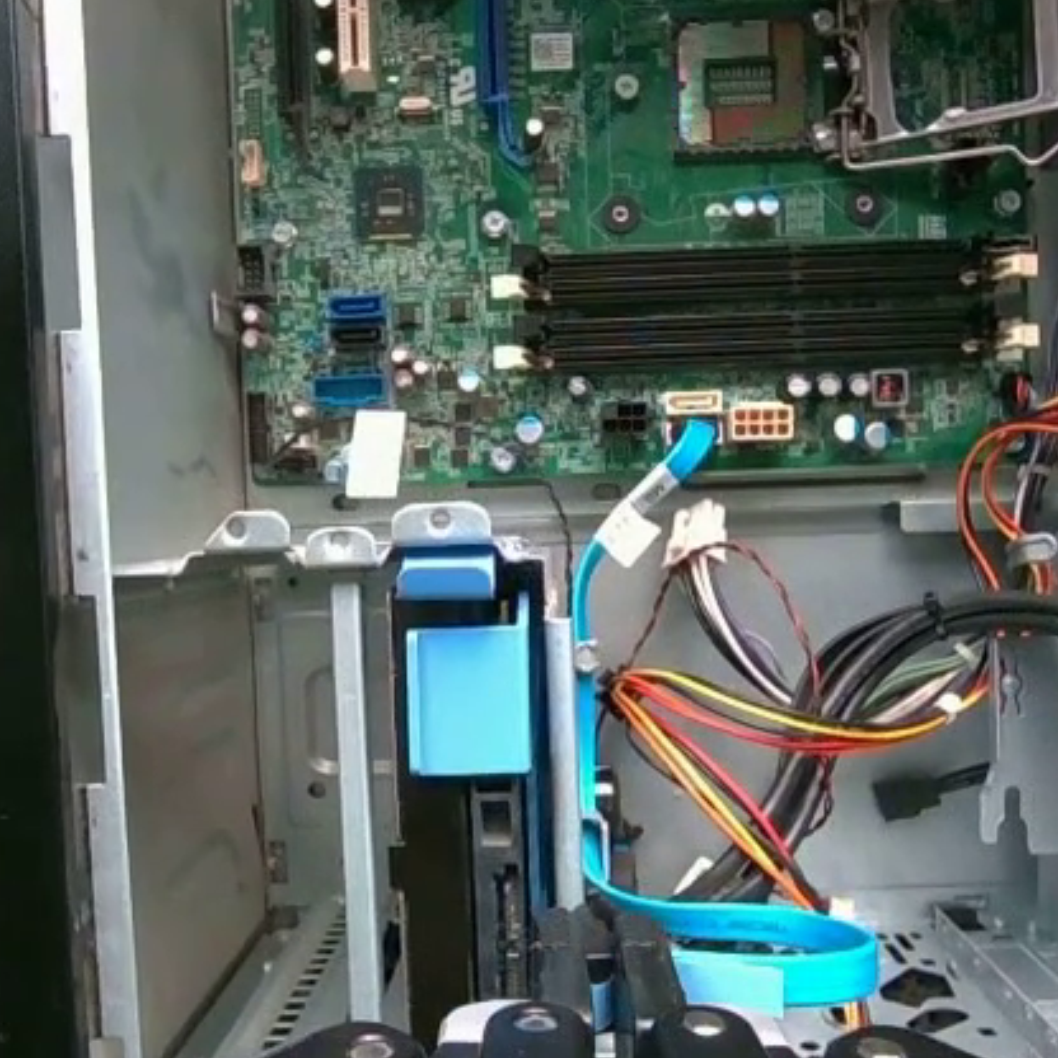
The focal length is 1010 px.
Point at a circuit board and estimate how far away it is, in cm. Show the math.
Location: (644, 108)
Edge pixels: (237, 213), (1023, 213)
Apparent size = 1023 − 237 = 786 px
Physical size ≈ 24.3 cm
Depth = focal length × physical size ÷ apparent size = 1010 × 24.3 ÷ 786 = 31.2 cm
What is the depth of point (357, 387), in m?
0.31
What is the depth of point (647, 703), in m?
0.32
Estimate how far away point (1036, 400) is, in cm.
30.2
